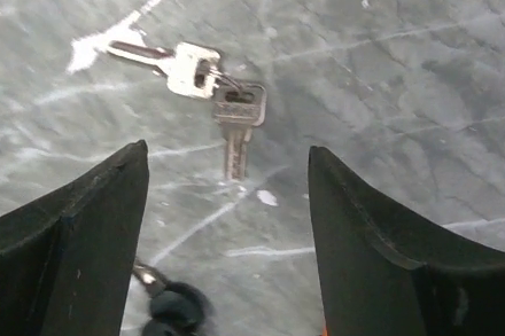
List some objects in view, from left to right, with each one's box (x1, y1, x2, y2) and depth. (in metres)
silver key: [107, 41, 220, 100]; 0.180 m
black plastic part: [149, 282, 205, 330]; 0.211 m
silver key: [212, 81, 266, 180]; 0.182 m

